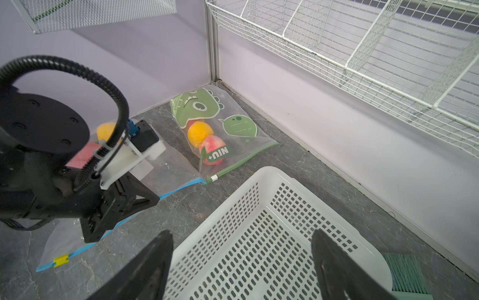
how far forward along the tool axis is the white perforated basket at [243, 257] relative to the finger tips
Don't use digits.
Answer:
fifteen centimetres
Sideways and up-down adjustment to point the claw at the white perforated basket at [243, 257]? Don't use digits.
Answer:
right: zero centimetres, then down: twenty-six centimetres
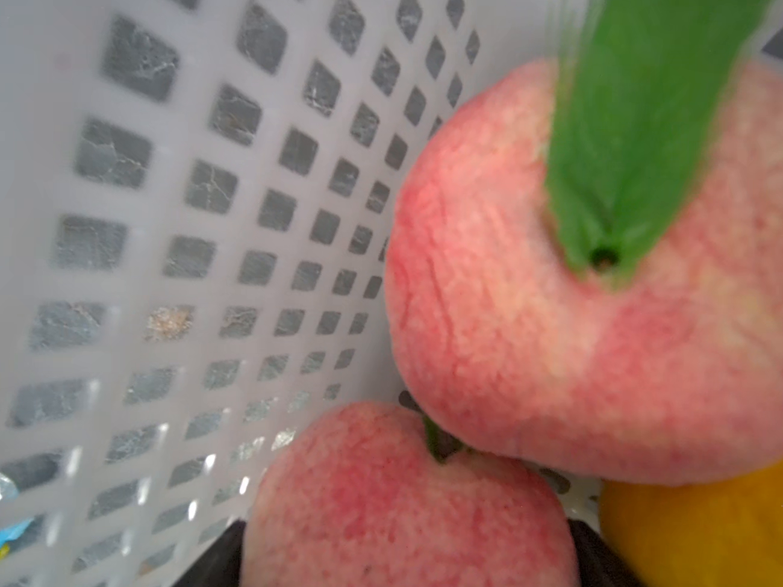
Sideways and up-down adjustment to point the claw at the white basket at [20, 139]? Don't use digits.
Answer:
left: four centimetres, then up: eight centimetres
